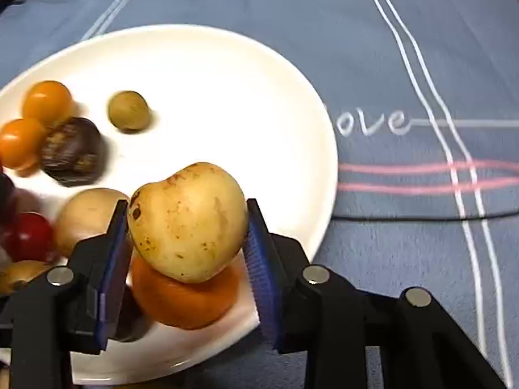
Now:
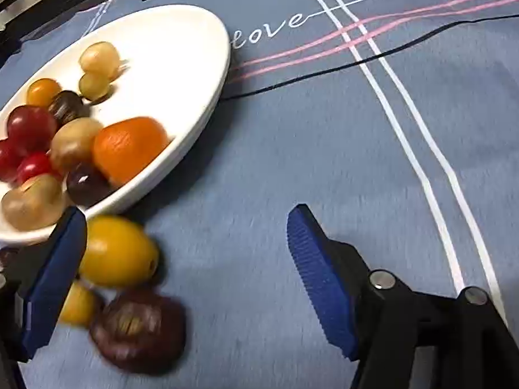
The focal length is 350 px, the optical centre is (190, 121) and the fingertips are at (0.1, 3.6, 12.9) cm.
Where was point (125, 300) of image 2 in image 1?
out of view
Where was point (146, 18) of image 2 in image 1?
[204, 39]
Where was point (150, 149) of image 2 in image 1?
[218, 307]
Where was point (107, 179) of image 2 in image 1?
[142, 311]
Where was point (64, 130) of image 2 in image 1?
[79, 207]
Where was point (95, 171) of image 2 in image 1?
[128, 301]
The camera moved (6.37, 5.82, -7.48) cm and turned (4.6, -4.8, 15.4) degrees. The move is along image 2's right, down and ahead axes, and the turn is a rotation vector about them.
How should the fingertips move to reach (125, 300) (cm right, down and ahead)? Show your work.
Match in image 1: out of view, so can't triangulate
Depth ≈ 14.1 cm
Right of the camera ≈ -2.9 cm
Down from the camera ≈ 8.1 cm
Offset = (right, down, depth) − fingertips = (-2.9, 8.1, 14.1) − (0.1, 3.6, 12.9) = (-3.0, 4.5, 1.2) cm
Between the fingers? no
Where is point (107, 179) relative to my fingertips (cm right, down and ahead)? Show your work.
Match in image 1: (142, 311)
Lens distortion: too large to triangulate
Depth ≈ 20.1 cm
Right of the camera ≈ -4.9 cm
Down from the camera ≈ 3.5 cm
Offset = (right, down, depth) − fingertips = (-4.9, 3.5, 20.1) − (0.1, 3.6, 12.9) = (-5.0, -0.1, 7.2) cm
Between the fingers? no
